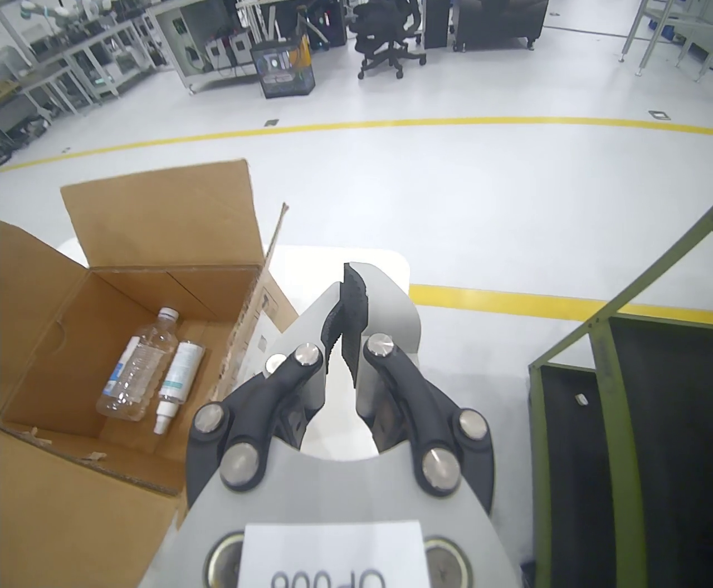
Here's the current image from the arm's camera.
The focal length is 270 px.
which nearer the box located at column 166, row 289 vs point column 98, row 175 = box located at column 166, row 289
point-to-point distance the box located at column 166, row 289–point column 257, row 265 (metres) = 0.190
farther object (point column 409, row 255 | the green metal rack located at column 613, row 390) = point column 409, row 255
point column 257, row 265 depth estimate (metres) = 0.335
